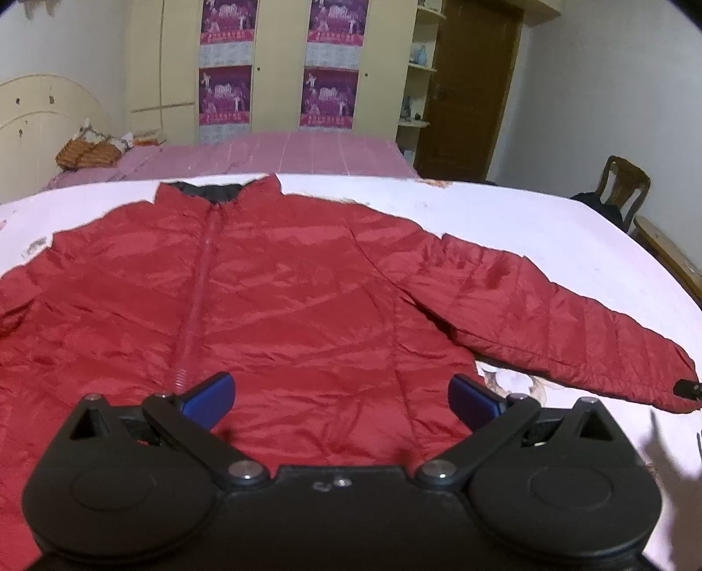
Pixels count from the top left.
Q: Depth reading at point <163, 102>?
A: 1.65 m
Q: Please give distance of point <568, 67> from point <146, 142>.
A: 2.97 m
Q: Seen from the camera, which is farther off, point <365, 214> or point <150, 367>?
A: point <365, 214>
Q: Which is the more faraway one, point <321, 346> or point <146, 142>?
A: point <146, 142>
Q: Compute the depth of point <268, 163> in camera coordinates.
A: 1.24 m
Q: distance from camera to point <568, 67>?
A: 1.51 m
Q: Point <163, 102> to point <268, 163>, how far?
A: 1.22 m
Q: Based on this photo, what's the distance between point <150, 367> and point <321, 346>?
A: 0.11 m
